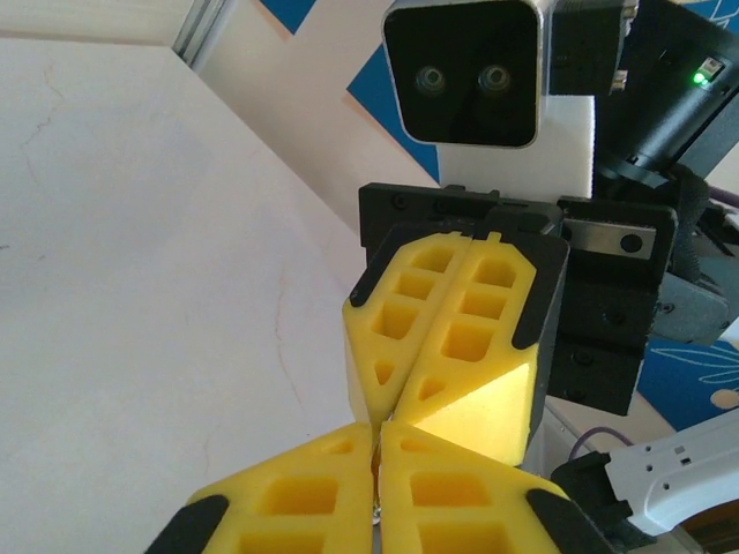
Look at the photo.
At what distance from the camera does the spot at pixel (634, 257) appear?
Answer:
approx. 5.5 inches
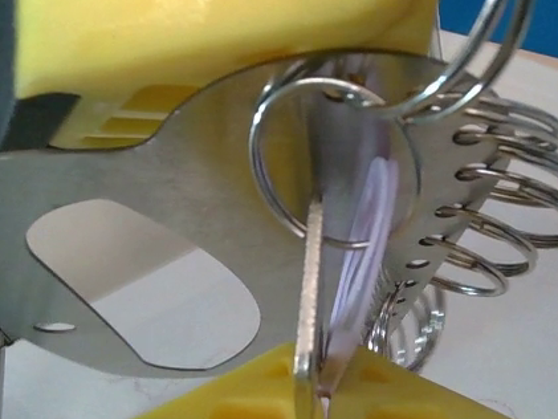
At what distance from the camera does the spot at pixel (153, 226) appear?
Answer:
approx. 29.5 inches
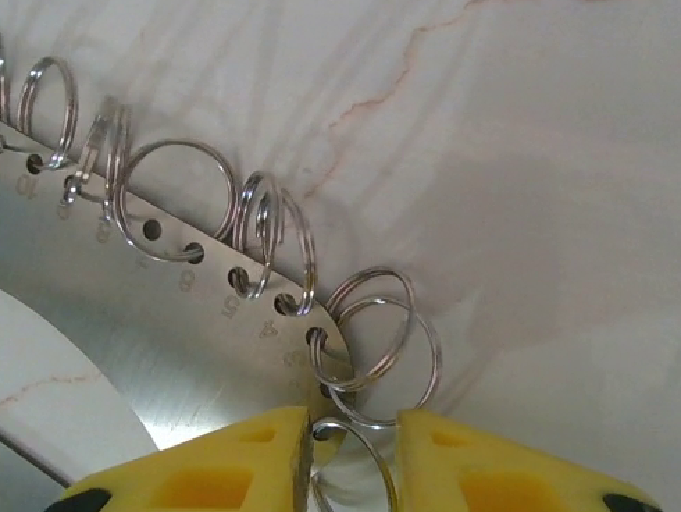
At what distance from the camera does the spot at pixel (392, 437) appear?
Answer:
approx. 4.0 inches
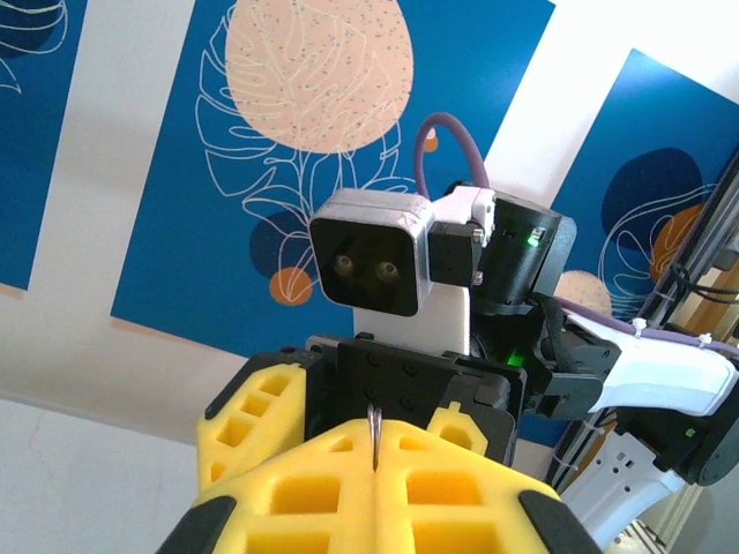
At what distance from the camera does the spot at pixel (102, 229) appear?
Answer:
approx. 24.0 inches
